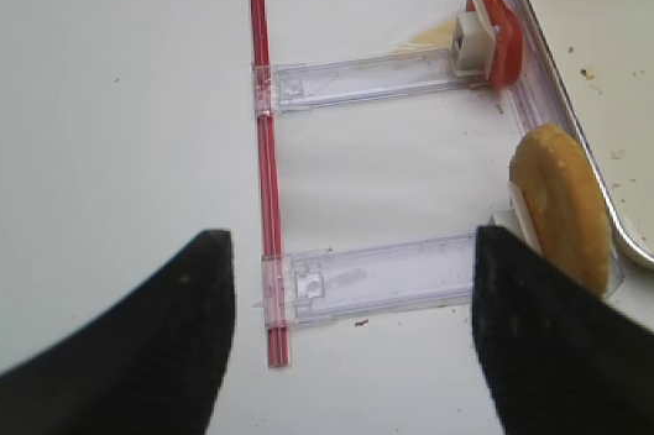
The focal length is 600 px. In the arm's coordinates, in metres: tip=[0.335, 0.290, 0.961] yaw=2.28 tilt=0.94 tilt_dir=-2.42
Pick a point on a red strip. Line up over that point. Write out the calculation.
Red strip: at (267, 158)
Going straight down, the gripper lands at: (357, 419)
Offset right in the image ≈ -0.053 m
Offset up in the image ≈ 0.148 m
Image right, in the arm's axes = (cos(yaw), sin(yaw)) = (cos(2.28), sin(2.28)) = (-0.651, 0.759)
Image up, in the arm's axes = (-sin(yaw), cos(yaw)) = (-0.759, -0.651)
Move = offset right × image right + offset up × image up = -0.053 × (-0.651, 0.759) + 0.148 × (-0.759, -0.651) = (-0.078, -0.137) m
Goal = tip + move = (0.335, 0.290) + (-0.078, -0.137) = (0.257, 0.153) m
Length of the move = √((-0.078)² + (-0.137)²) = 0.158 m
Lined up before the move (within 0.02 m)? 0.158 ≥ 0.02, so no
